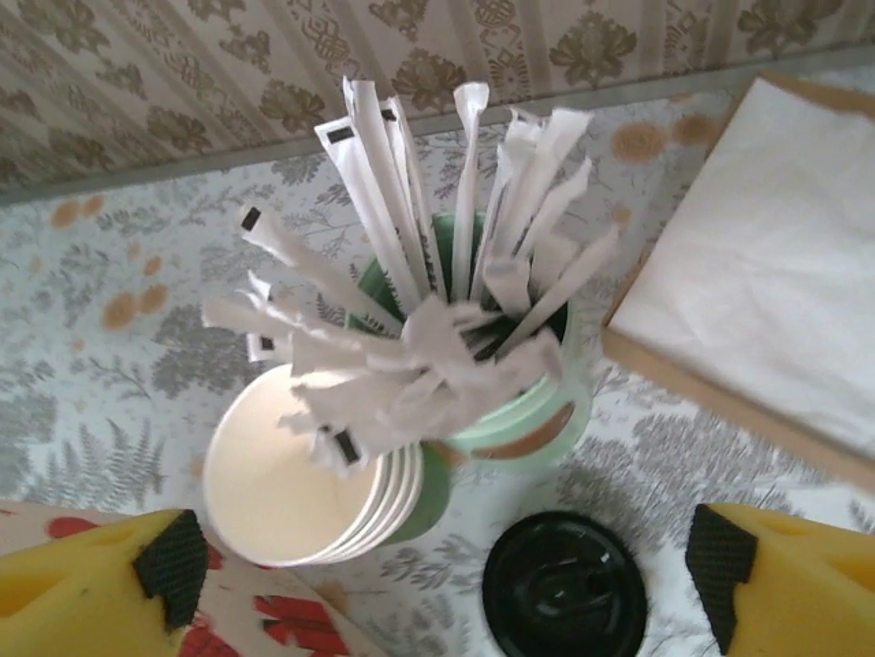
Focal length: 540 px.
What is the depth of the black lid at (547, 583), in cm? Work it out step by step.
True span ≈ 8.9 cm
Endpoints: (481, 583), (643, 583)
Span in pixels = 643 - 481 = 162 px
Distance from the camera = focal length * true span / span in pixels = 540 * 8.9 / 162 = 29.7 cm
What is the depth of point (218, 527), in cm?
23.2
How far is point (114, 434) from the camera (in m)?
0.470
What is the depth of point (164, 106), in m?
0.533
